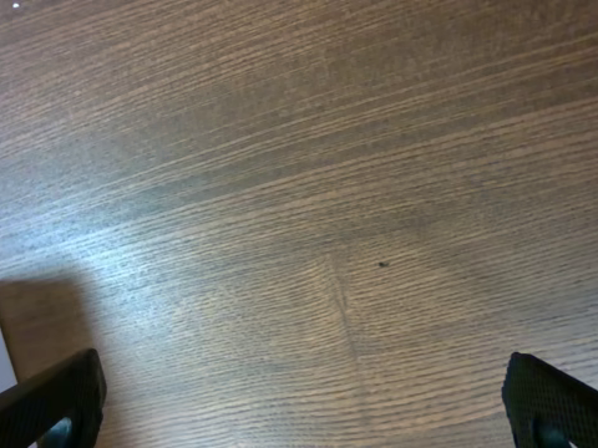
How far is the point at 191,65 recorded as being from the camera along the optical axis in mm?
219

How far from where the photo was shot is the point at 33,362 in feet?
0.806

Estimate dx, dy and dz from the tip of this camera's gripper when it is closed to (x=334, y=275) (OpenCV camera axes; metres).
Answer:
(0.017, -0.008, 0.116)

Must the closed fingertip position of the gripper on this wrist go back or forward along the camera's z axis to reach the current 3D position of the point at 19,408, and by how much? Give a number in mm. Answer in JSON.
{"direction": "back", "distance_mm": 26}

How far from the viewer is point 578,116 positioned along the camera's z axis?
18.6 cm

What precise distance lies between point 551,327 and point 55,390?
0.674 ft

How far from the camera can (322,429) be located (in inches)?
8.48

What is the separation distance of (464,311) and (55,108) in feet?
0.828

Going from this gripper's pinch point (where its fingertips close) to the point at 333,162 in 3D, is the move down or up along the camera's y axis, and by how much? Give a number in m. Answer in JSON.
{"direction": "up", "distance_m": 0.066}

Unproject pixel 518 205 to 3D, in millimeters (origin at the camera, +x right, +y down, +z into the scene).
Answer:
(107, -9, 193)

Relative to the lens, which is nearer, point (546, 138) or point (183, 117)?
point (546, 138)

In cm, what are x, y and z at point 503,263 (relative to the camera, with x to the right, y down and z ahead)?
(10.0, 1.9, 19.5)

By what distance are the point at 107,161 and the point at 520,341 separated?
239 millimetres

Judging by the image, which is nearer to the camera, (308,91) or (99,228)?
(308,91)

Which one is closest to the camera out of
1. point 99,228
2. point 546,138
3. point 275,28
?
point 546,138

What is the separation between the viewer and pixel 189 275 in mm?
225

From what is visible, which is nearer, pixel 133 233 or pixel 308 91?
pixel 308 91

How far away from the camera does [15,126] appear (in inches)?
9.48

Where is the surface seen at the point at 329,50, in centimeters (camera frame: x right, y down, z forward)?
(1.6, -8.9, 20.6)

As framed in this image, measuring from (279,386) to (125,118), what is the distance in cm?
17.1

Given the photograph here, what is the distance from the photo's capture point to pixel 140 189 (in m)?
0.228

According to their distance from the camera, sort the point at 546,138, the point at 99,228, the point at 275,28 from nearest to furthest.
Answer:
the point at 546,138 → the point at 275,28 → the point at 99,228

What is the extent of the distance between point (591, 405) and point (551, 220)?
0.147 meters

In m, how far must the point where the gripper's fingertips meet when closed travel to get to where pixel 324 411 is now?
0.137

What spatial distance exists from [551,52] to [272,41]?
0.137 metres

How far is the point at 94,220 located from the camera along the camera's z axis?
234 millimetres

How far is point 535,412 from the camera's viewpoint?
8.1 centimetres
